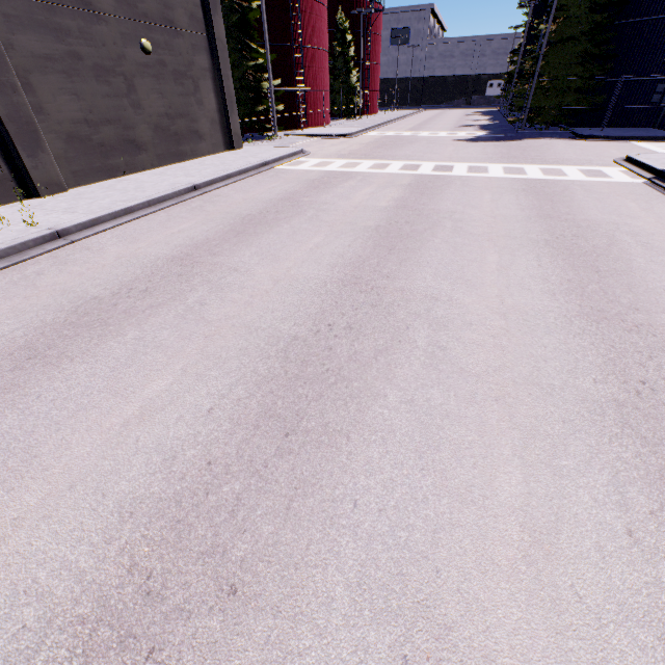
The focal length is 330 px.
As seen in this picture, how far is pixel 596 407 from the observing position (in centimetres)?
346

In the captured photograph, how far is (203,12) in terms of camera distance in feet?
51.0

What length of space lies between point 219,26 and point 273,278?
1792cm

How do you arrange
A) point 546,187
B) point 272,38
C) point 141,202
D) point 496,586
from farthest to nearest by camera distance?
1. point 272,38
2. point 546,187
3. point 141,202
4. point 496,586

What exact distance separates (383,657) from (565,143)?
2594 cm

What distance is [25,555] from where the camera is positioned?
8.08 ft

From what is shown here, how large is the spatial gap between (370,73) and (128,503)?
2288 inches

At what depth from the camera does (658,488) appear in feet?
9.02

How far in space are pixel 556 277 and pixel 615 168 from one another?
12.1 meters

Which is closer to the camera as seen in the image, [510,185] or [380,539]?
[380,539]

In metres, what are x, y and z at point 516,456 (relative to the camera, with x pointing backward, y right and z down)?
(-3.02, 1.68, 1.13)

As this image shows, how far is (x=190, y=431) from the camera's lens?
11.0 ft

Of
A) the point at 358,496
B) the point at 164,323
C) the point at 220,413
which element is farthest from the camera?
the point at 164,323

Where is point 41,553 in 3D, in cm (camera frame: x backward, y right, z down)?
(-247, -217, 164)

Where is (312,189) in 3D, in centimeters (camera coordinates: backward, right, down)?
(-1180, -72, -507)

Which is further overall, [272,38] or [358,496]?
[272,38]

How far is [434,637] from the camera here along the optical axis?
2.04 m

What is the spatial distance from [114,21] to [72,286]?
1232 centimetres

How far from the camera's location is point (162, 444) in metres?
3.23

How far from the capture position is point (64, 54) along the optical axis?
35.2ft

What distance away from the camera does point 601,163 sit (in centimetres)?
1443

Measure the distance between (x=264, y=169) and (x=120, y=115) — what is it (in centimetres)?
562
